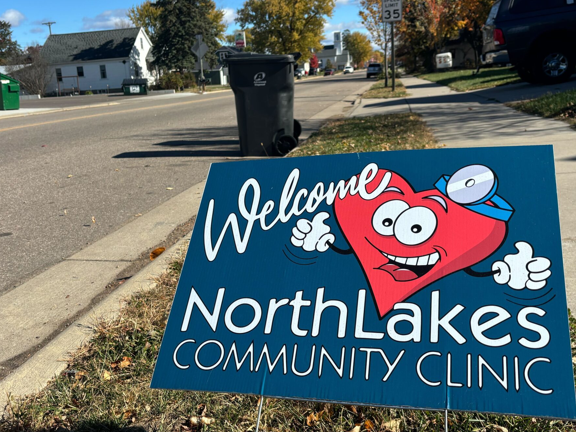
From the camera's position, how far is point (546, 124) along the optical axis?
866 centimetres

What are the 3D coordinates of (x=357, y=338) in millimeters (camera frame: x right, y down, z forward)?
(210, 372, 1792)

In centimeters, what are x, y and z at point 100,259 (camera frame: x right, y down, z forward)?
(-145, 33, 443)

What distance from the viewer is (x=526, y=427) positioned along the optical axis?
223cm

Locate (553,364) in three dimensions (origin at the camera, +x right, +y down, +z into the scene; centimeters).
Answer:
(72, 40, 162)

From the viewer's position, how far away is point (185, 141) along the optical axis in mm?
11205

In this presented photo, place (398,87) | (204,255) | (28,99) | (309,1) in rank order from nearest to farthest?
(204,255)
(398,87)
(28,99)
(309,1)

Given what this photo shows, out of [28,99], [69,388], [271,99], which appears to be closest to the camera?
[69,388]

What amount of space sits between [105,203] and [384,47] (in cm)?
3134

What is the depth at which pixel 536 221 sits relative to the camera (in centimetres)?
188

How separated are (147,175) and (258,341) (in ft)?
20.8

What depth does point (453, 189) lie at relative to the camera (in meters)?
2.01

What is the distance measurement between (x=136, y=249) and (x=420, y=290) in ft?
10.5

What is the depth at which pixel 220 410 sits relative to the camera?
2.43 meters

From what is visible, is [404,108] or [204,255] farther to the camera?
[404,108]

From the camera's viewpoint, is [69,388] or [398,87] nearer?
[69,388]

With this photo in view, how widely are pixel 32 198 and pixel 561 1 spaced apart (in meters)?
12.4

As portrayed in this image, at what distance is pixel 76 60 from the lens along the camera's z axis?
67.0 metres

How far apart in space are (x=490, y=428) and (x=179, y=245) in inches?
108

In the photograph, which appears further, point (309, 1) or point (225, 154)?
point (309, 1)

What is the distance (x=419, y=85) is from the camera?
79.9 feet

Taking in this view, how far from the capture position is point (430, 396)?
1.64m

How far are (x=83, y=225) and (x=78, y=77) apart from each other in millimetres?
67210
